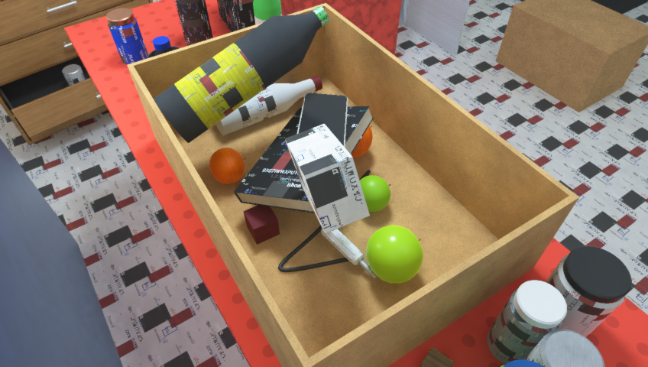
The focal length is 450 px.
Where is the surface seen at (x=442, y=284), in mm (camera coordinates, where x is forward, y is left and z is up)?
(494, -130, -111)

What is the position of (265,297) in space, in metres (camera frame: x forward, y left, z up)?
(0.482, 0.062, -0.121)

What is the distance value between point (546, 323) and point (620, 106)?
2106 millimetres

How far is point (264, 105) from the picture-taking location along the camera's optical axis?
0.886 m

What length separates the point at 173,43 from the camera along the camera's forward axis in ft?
3.702

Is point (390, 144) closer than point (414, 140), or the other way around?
point (414, 140)

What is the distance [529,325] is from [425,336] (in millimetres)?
139

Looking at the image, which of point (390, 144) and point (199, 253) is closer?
point (199, 253)

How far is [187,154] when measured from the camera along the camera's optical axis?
0.864 m

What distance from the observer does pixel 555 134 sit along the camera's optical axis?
204.3 centimetres

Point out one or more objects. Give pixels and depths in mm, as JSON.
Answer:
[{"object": "bottle", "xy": [267, 104], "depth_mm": 888}, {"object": "jar", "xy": [526, 320], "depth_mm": 516}, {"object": "screwdriver", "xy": [348, 249], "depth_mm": 685}]

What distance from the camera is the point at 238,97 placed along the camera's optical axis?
72.3 centimetres

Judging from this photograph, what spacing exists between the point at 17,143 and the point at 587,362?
2301 mm

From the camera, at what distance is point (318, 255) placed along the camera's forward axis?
0.711 m

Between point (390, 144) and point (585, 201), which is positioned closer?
point (390, 144)

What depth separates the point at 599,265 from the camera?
556 mm

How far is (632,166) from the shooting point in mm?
1911

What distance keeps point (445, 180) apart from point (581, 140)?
1.558 m
